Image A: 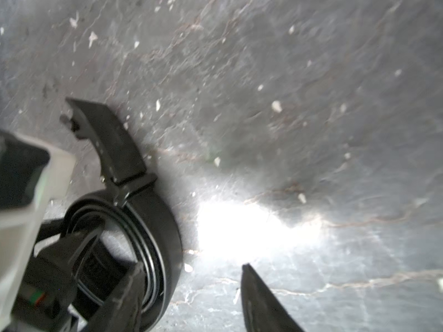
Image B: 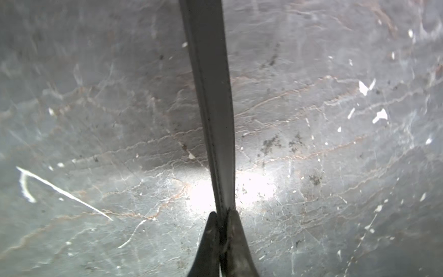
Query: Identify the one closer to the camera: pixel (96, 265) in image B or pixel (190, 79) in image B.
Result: Pixel (190, 79) in image B is the nearer one.
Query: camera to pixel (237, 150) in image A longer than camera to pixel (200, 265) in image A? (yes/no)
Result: no
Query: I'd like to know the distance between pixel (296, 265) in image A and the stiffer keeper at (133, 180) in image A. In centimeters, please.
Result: That's roughly 13.0 centimeters.
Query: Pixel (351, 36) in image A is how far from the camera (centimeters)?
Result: Somewhere near 10.6 centimeters.
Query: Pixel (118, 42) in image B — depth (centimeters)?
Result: It's roughly 10.2 centimeters from the lens.
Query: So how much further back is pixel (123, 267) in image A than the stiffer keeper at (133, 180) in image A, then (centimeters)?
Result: Pixel (123, 267) in image A is farther by 5.9 centimeters.
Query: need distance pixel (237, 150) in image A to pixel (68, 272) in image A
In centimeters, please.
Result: Looks like 13.6 centimeters.
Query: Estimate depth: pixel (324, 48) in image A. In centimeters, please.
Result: About 10.9 centimeters.
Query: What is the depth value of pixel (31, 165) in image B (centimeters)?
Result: It's 11.9 centimeters away.
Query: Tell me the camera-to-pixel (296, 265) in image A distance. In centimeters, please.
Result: It's 13.9 centimeters away.
